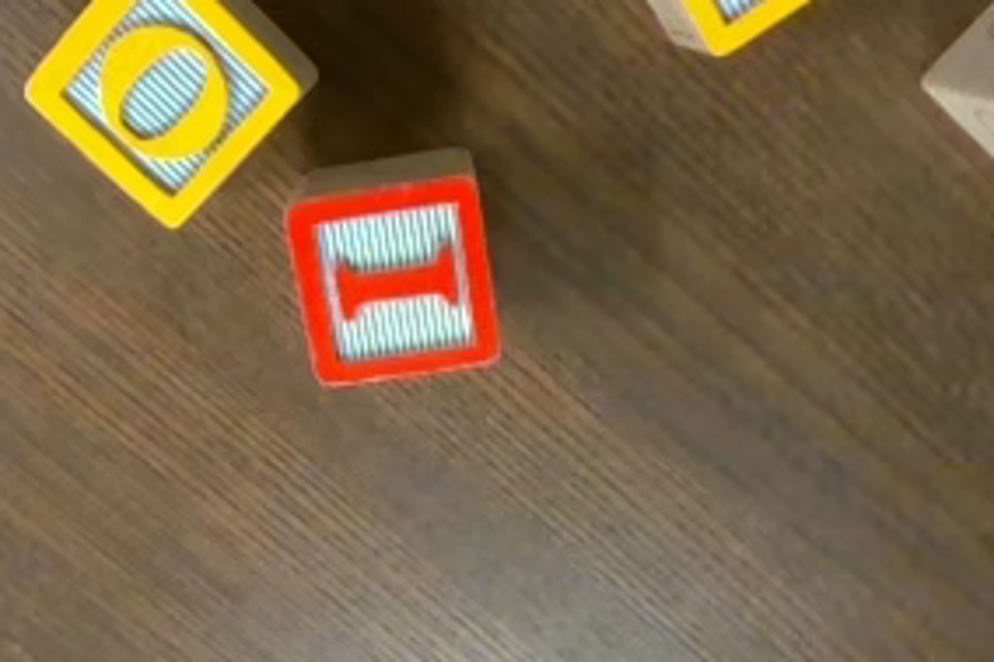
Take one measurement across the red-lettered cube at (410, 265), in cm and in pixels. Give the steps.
Real size ≈ 2.9 cm
Opposite edges: (299, 283), (486, 254)
Size in the image = sqrt((486 - 299)^2 + (283 - 254)^2) = 189 px
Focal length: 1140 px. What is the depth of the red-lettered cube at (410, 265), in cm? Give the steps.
Depth = focal length * real size / size in the image = 1140 * 2.9 / 189 = 17.5 cm
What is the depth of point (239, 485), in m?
0.22
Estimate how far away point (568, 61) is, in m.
0.19
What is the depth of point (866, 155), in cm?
19.3
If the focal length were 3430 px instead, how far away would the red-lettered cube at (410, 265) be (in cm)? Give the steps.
Depth = focal length * real size / size in the image = 3430 * 2.9 / 189 = 52.6 cm
